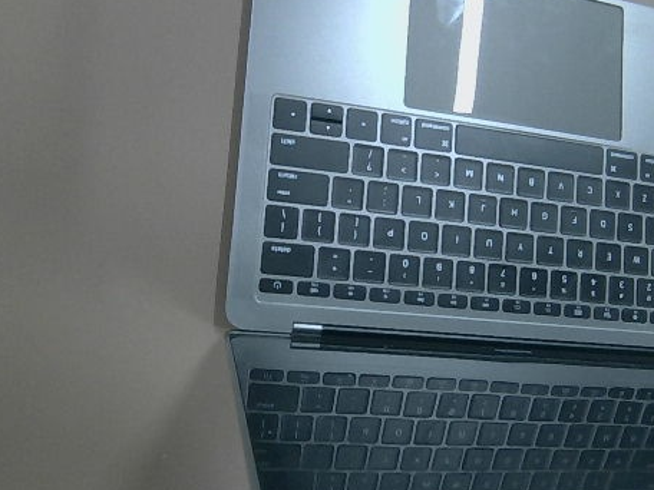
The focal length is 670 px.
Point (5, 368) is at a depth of 31 cm.
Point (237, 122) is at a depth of 35 cm.
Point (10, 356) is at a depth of 31 cm.
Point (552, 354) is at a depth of 36 cm.
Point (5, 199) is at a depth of 32 cm.
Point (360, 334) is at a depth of 34 cm.
